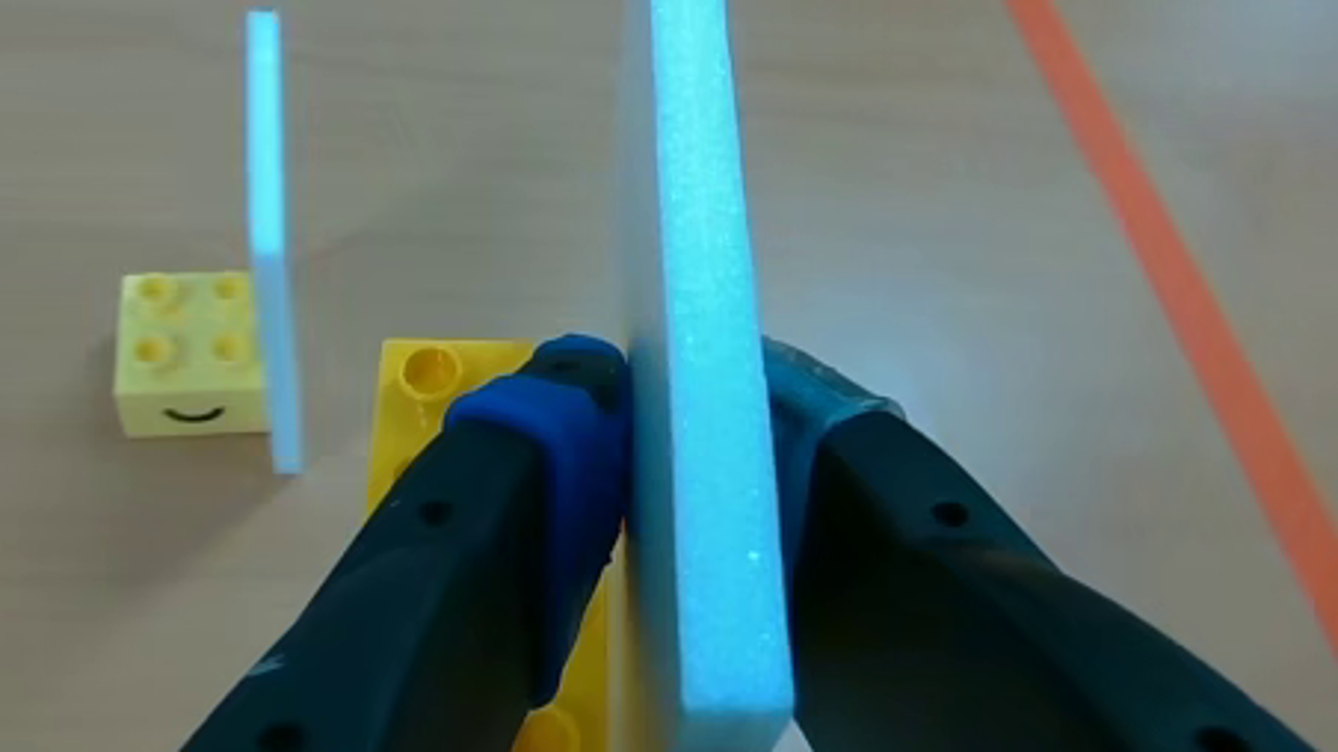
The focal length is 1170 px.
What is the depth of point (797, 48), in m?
0.367
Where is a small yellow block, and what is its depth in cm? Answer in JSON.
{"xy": [190, 380], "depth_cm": 24.3}
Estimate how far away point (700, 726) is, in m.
0.075
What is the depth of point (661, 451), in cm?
8.9
